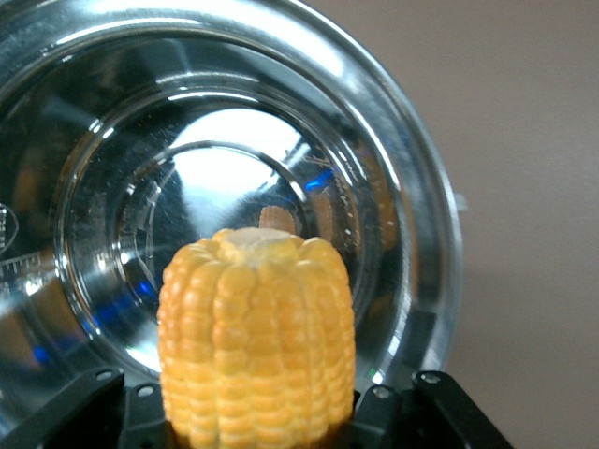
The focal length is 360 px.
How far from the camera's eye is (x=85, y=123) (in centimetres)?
20.0

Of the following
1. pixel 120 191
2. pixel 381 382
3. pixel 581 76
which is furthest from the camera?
pixel 581 76

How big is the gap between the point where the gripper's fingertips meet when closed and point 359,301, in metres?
0.070

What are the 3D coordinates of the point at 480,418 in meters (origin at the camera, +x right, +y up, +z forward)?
(0.043, -0.047, 0.087)

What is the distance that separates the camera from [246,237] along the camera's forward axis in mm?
95

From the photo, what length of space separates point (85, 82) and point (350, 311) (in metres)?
0.173

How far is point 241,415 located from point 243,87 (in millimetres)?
173

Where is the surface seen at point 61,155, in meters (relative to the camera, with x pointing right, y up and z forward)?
(-0.134, 0.039, 0.200)

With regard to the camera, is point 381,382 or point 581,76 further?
point 581,76

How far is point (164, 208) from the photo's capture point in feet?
0.771

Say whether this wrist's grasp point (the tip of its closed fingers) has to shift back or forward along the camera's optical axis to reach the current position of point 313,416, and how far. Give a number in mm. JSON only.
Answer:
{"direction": "back", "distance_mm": 82}

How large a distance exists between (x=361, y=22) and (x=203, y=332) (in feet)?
0.860

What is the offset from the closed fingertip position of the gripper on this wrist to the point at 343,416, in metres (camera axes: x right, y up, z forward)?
(0.021, 0.012, -0.073)

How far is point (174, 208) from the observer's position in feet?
0.771

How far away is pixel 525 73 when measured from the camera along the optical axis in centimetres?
26.8

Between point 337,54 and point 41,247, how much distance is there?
19.5 centimetres

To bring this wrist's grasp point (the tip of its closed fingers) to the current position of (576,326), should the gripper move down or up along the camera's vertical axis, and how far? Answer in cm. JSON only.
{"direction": "down", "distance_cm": 2.1}

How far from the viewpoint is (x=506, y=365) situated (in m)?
0.291

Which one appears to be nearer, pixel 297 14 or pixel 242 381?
pixel 242 381

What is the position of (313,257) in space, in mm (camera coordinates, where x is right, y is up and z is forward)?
(3, -8, 93)

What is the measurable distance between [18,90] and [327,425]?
0.184 metres

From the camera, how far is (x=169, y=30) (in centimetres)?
15.2

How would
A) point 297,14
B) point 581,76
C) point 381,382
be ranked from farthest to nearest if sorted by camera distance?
point 581,76, point 381,382, point 297,14

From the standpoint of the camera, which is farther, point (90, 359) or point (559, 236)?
point (559, 236)

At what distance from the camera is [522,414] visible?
295 mm

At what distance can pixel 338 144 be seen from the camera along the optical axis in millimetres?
199

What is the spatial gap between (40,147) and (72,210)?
4.5 centimetres
